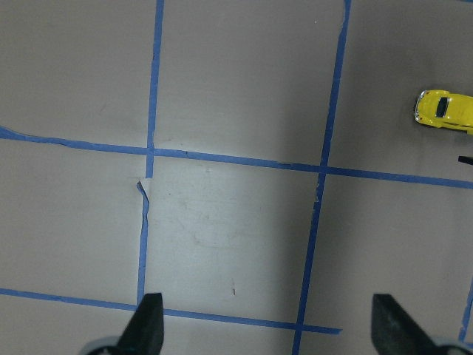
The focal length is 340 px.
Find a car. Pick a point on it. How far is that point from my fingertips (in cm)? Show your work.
Where the fingertips would meet: pixel (265, 301), depth ≈ 16.0 cm
Car: pixel (440, 109), depth ≈ 42.7 cm
Forward = object depth − fingertip depth = 42.7 − 16.0 = 26.7 cm
Right of the fingertips ≈ 24.0 cm
Down from the fingertips ≈ -14.5 cm
Straight-line distance = √(forward² + right² + down²) = √(26.7² + 24.0² + (-14.5)²) = 38.7 cm
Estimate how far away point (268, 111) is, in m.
0.465
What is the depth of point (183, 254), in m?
0.503
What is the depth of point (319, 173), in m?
0.477
